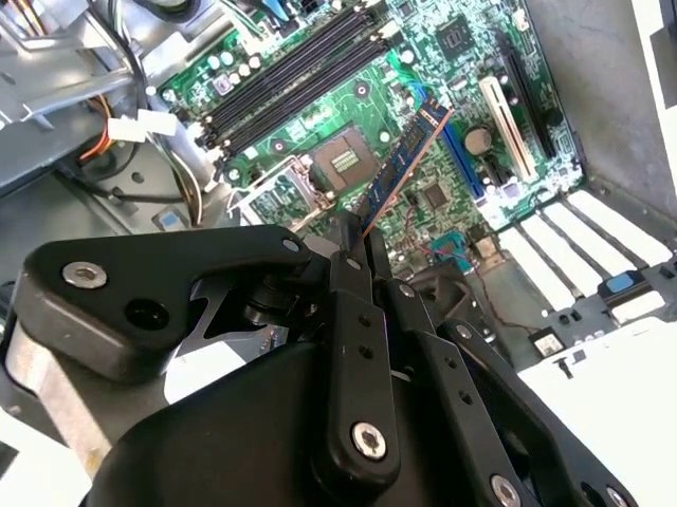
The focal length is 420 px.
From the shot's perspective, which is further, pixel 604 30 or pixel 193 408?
pixel 604 30

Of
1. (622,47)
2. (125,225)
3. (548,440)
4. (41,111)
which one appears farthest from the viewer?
(125,225)

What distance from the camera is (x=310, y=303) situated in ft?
0.368

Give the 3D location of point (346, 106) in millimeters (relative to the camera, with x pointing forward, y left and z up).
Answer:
(311, -7, 109)

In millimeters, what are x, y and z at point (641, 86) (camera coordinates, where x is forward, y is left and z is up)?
(217, -160, 88)

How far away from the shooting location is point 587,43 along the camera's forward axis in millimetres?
241

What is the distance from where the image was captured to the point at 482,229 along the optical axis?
1.166ft

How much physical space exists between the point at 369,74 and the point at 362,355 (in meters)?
0.264

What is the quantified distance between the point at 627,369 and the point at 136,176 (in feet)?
1.639

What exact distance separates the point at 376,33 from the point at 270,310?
24.0 centimetres

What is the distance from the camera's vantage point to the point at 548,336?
0.808 feet

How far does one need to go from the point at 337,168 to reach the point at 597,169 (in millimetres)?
204

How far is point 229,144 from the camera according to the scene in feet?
1.040

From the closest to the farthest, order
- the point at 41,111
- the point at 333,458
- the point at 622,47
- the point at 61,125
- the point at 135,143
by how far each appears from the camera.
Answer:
the point at 333,458, the point at 41,111, the point at 622,47, the point at 61,125, the point at 135,143

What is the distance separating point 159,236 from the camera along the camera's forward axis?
87 millimetres

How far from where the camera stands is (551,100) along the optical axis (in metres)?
0.312

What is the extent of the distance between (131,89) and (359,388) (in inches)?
12.34

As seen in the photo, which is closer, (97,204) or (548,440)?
(548,440)

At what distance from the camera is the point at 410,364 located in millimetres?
94

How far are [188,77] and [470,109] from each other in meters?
0.208

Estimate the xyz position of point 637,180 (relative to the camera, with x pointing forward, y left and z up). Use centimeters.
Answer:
(27.5, -19.9, 4.8)

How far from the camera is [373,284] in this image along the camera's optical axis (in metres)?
0.129

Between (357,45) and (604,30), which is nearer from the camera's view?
(604,30)
